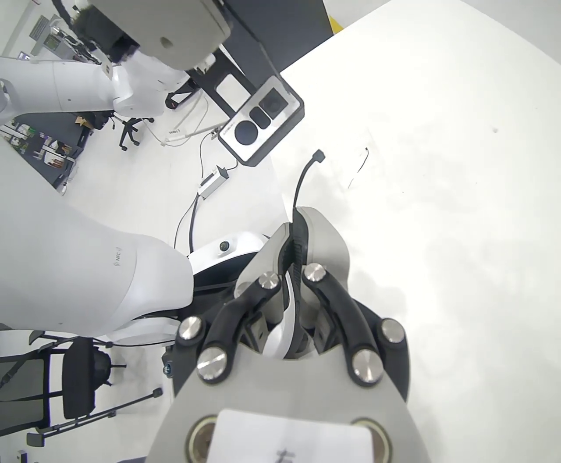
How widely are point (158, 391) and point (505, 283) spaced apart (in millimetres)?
1901

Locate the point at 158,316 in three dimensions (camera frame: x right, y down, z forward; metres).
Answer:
(-0.309, 0.228, 0.483)

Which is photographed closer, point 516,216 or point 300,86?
point 516,216

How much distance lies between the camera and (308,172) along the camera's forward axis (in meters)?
0.48

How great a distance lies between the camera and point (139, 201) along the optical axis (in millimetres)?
2202

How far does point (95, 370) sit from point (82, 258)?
1846 mm

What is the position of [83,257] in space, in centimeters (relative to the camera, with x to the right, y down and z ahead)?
(-35.1, 6.2, 33.3)

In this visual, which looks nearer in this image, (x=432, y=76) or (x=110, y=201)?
(x=432, y=76)

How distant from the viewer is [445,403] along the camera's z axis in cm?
26.6

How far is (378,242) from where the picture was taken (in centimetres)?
37.2

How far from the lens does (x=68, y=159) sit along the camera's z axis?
377.2 centimetres

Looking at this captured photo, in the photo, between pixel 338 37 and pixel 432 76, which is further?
pixel 338 37

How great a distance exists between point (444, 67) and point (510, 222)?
344 mm

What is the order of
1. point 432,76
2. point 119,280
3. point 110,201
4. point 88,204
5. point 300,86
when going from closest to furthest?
point 119,280 → point 432,76 → point 300,86 → point 110,201 → point 88,204

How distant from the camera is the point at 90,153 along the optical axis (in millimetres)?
3647

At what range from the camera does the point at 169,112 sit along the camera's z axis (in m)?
2.55

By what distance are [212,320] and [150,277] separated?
45.5cm

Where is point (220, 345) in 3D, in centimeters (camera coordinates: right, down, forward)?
(-2.0, 3.7, 6.1)

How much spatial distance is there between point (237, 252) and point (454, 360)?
29.89 inches

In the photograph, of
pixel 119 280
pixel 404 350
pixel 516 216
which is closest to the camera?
pixel 404 350

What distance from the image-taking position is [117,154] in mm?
2939

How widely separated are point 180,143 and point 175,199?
2.441 ft

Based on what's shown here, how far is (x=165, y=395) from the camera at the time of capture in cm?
131.4
